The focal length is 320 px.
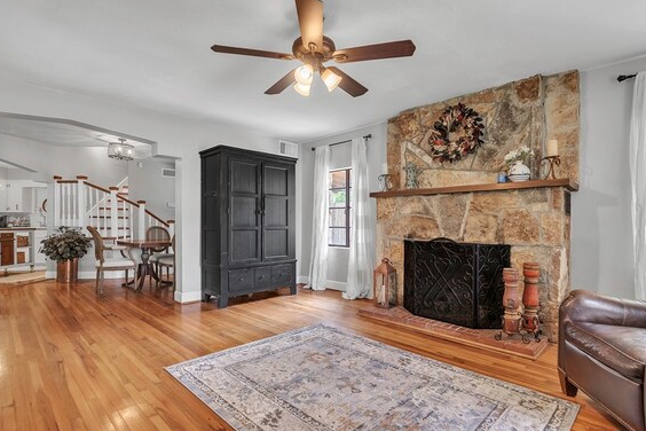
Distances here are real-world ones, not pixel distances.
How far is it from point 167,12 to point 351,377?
9.16 ft

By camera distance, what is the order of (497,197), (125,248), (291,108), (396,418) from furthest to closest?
1. (125,248)
2. (291,108)
3. (497,197)
4. (396,418)

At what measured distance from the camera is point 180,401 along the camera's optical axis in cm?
190

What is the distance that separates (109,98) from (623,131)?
16.6 feet

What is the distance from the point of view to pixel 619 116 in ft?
9.29

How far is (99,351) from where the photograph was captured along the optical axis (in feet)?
8.53

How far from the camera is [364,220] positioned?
15.2ft

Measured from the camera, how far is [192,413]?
1787 mm

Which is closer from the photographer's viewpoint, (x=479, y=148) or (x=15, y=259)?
(x=479, y=148)

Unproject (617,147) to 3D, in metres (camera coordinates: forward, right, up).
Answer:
(2.83, 2.59, 0.59)

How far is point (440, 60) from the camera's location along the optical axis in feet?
9.24

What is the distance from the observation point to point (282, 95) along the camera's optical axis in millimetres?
3564

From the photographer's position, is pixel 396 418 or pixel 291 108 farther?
pixel 291 108

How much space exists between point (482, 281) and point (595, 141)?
5.29 feet

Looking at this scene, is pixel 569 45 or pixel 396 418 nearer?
pixel 396 418

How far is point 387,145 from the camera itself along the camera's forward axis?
4360 millimetres

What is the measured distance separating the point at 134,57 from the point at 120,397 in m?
2.60

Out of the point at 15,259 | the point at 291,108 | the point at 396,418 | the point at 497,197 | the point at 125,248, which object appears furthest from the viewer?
the point at 15,259

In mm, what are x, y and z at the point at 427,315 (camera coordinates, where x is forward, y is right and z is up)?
(3433, 1137, -1095)

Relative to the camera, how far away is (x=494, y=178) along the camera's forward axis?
3370 mm

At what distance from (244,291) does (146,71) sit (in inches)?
108

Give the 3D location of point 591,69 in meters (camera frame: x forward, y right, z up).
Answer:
(2.97, 2.47, 1.34)

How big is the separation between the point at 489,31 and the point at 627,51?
1295 mm
